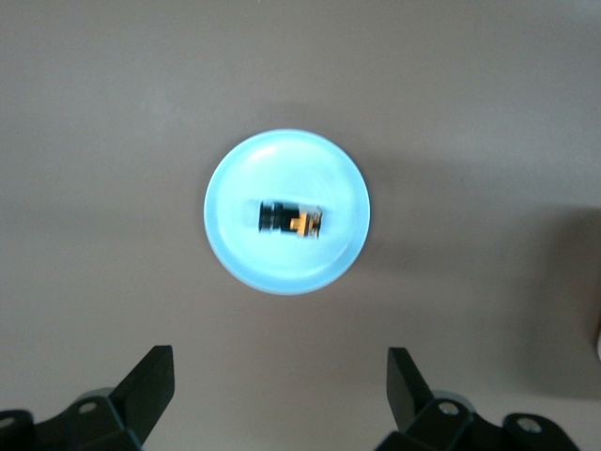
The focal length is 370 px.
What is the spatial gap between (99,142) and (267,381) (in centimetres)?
35.3

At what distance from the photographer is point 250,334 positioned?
458mm

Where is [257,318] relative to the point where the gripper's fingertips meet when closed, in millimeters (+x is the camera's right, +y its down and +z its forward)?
(-47, 48, 289)

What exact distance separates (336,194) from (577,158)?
0.910 feet

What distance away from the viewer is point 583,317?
1.495 ft

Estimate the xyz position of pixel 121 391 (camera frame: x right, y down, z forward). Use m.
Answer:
(-0.058, 0.052, 0.116)

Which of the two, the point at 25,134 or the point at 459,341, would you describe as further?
the point at 459,341

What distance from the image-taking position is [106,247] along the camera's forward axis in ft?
1.417

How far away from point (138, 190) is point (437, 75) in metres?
0.356

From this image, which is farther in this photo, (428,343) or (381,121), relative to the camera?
(428,343)

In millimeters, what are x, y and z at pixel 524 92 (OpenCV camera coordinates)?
(242, -150, 395)

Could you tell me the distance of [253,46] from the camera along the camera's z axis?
15.09 inches

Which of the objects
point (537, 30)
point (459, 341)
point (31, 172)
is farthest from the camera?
point (459, 341)

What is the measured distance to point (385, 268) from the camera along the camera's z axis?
1.443ft

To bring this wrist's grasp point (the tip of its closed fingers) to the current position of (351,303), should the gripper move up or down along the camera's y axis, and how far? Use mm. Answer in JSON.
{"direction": "down", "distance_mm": 30}

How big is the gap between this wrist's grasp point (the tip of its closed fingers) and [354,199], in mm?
274

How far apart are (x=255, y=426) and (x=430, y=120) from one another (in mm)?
445

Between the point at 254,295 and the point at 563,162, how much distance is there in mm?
392

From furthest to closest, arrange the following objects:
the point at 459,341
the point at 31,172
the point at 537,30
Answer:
the point at 459,341, the point at 31,172, the point at 537,30

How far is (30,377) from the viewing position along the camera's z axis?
47.0cm

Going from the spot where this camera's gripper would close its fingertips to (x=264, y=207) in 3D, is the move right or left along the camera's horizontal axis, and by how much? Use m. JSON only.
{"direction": "left", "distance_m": 0.032}

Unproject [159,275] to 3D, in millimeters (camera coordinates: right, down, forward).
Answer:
(-175, 56, 440)

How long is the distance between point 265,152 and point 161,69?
14.0 centimetres

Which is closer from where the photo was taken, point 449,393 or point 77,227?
point 77,227

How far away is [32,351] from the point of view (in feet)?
1.515

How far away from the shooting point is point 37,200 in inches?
16.48

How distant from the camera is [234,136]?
404 millimetres
